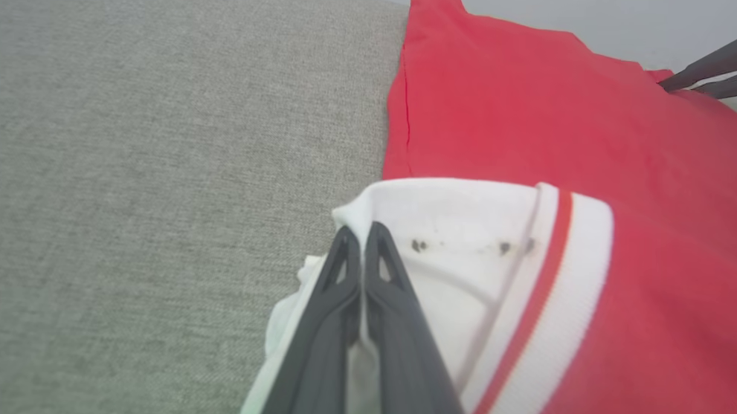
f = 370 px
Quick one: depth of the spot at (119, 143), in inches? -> 5.7 in
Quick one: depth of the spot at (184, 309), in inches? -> 4.4 in
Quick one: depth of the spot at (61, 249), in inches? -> 4.6 in
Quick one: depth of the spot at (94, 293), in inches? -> 4.3 in
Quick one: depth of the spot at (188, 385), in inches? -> 4.0 in
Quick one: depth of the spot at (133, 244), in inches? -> 4.8 in
